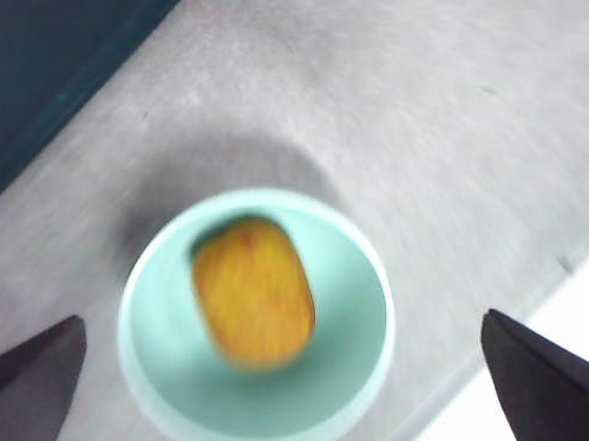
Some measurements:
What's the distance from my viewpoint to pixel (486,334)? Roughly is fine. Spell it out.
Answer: one hundred twenty-one millimetres
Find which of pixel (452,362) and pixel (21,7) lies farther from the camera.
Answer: pixel (452,362)
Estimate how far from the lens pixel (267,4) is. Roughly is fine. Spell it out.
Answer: two hundred sixty-one millimetres
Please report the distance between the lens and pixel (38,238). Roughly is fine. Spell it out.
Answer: two hundred seventy-four millimetres
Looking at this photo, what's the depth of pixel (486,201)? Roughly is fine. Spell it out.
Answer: two hundred eighty-seven millimetres
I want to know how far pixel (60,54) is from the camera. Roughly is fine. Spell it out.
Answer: two hundred fifty-six millimetres
